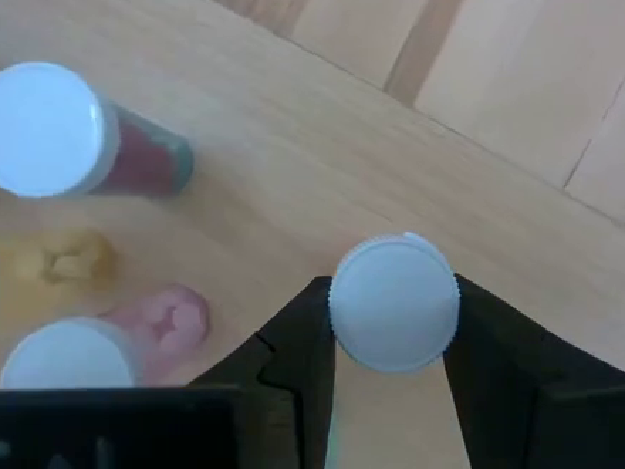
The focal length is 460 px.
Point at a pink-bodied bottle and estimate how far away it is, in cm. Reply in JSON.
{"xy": [40, 132], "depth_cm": 8.6}
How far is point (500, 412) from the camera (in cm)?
6.9
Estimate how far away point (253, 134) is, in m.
0.148
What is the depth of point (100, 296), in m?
0.148
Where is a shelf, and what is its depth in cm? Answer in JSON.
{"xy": [310, 144], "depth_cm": 14.8}
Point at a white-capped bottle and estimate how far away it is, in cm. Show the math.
Location: (394, 303)
Opposite edges: (390, 234), (398, 372)
Apparent size = √((398 − 390)² + (372 − 234)²) = 138 px
Real size ≈ 2.7 cm
Depth = focal length × real size ÷ apparent size = 460 × 2.7 ÷ 138 = 9.0 cm
